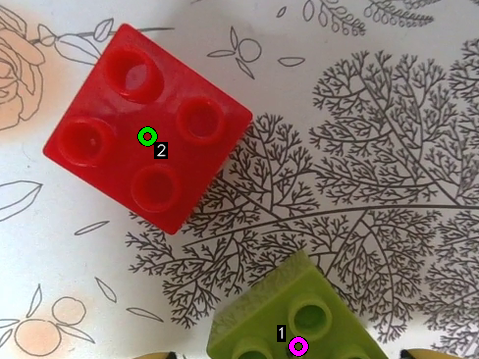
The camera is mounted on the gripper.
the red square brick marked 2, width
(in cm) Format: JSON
{"estimate_cm": 3.1}
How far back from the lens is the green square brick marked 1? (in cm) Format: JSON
{"estimate_cm": 9.0}
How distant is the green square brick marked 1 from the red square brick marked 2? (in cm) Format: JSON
{"estimate_cm": 5.7}
